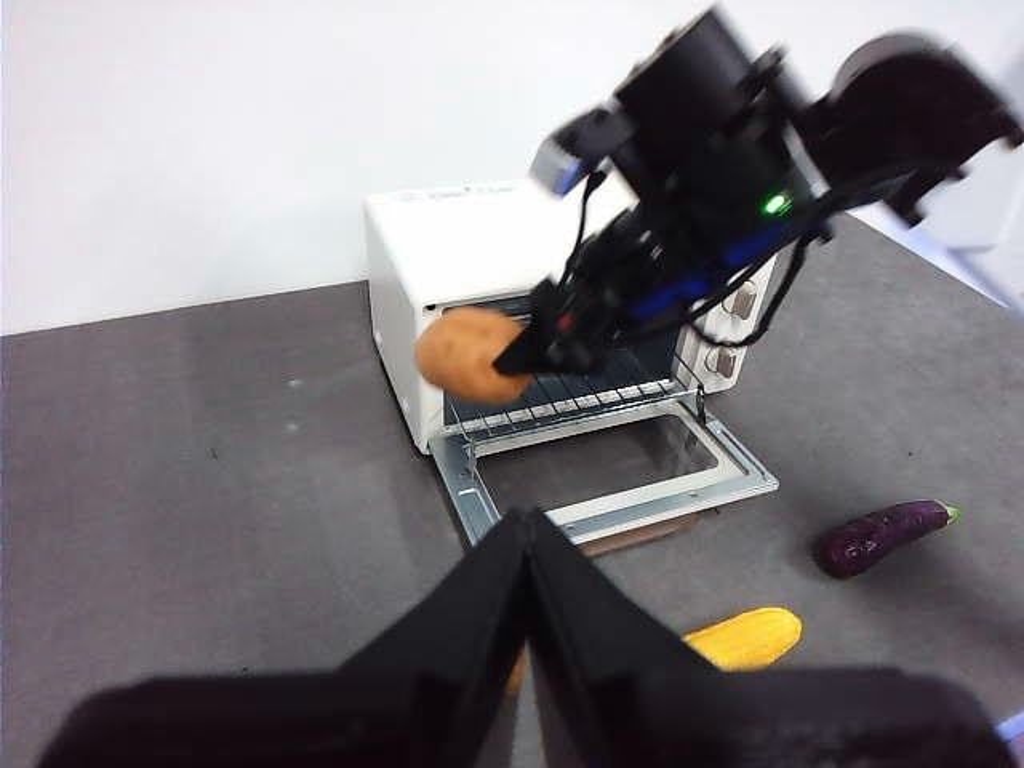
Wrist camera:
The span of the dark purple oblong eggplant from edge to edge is thirty-four millimetres.
